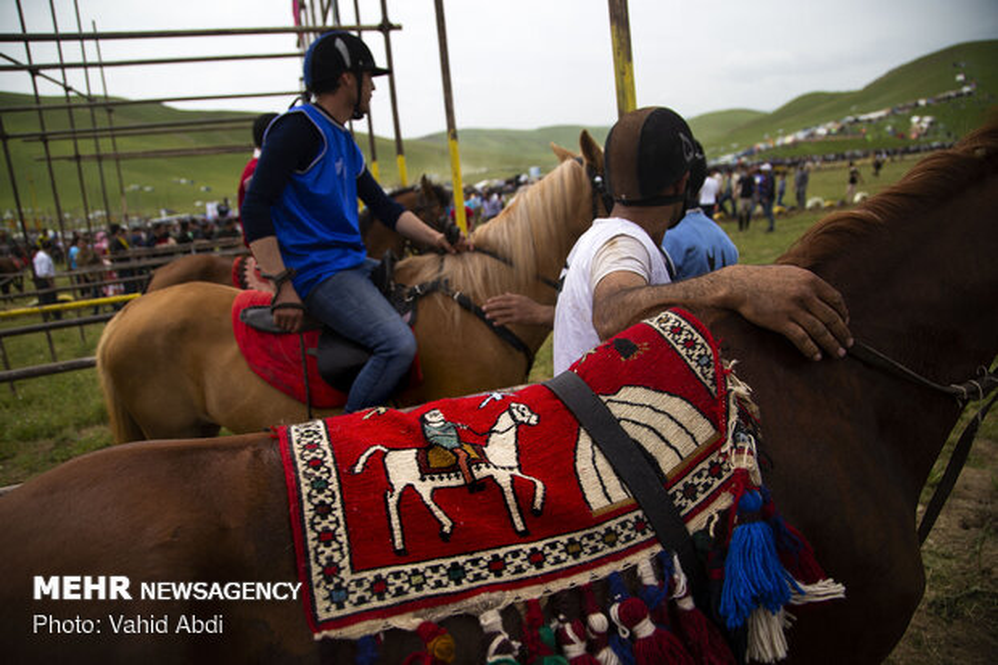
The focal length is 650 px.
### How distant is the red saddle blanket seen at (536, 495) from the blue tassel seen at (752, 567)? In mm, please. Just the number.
357

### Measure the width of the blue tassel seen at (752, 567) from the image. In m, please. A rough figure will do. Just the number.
0.10

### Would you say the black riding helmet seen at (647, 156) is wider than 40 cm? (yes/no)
No

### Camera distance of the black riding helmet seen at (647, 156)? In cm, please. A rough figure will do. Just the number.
147

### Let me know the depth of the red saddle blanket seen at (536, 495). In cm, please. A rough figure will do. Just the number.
105

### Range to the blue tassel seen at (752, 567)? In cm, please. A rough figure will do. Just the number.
103

